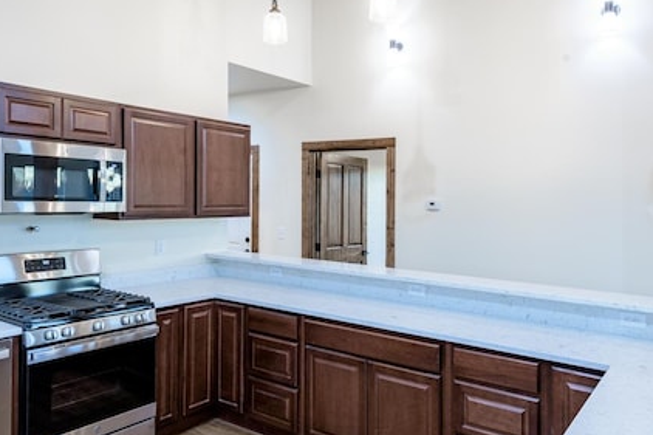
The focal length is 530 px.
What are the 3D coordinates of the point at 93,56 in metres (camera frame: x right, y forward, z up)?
(-1.56, 3.49, 1.07)

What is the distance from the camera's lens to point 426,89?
16.3 feet

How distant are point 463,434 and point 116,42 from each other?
326cm

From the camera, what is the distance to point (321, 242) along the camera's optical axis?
5.84 metres

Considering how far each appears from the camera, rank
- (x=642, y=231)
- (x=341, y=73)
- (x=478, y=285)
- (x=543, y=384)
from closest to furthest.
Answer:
(x=543, y=384)
(x=478, y=285)
(x=642, y=231)
(x=341, y=73)

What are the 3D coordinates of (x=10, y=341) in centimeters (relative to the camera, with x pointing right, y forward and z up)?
(-148, 246, -58)

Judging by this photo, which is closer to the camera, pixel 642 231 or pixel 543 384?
pixel 543 384

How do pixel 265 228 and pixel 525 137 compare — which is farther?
pixel 265 228

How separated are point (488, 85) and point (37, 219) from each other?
3.67 metres

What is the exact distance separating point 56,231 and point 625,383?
10.2ft

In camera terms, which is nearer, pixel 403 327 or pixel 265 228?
pixel 403 327

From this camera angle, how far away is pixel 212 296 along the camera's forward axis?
3.51 metres

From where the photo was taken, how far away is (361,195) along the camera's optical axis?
664 cm

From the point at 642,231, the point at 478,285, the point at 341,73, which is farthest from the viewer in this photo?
the point at 341,73

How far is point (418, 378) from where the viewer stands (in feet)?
8.80

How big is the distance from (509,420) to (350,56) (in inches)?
155

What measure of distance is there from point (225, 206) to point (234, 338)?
1.05 m

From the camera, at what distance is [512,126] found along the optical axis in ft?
14.9

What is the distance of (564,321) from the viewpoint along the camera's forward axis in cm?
276

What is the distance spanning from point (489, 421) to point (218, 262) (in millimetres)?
2497

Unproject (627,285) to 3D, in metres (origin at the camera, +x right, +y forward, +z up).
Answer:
(2.29, 4.12, -0.52)

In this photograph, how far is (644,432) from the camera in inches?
63.3

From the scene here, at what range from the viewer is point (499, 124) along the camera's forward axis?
182 inches
